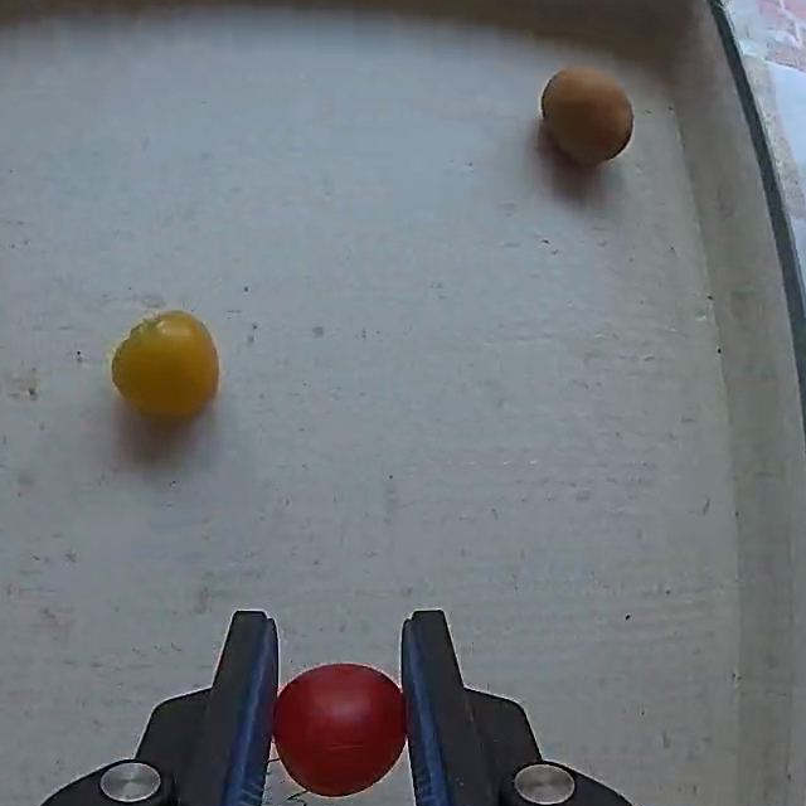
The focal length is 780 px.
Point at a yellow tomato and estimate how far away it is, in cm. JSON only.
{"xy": [168, 362], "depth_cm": 15.2}
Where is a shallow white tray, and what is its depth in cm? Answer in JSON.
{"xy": [518, 396], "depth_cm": 17.9}
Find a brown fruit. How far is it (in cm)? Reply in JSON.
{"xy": [587, 111], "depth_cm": 17.8}
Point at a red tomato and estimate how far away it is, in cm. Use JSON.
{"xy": [335, 726], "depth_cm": 11.2}
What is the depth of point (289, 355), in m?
0.173
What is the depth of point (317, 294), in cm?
17.7
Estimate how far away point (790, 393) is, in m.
0.167
